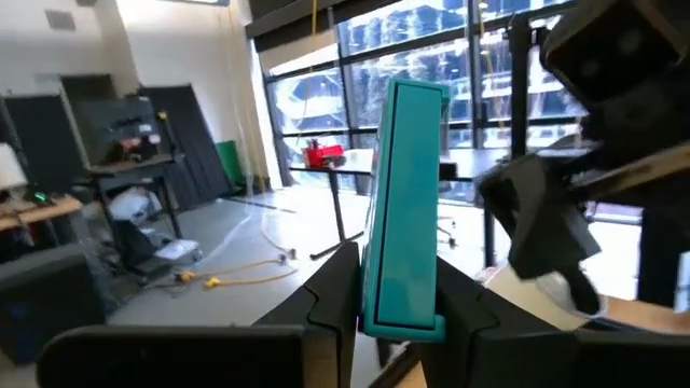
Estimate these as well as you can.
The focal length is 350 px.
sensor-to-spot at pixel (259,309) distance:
2.34 m
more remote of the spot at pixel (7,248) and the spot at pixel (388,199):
the spot at pixel (7,248)
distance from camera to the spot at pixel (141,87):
4.13 m
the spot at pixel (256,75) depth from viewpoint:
5.04 m
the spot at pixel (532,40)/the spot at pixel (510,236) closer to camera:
the spot at pixel (510,236)
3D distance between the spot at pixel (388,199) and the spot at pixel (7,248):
3.06 m
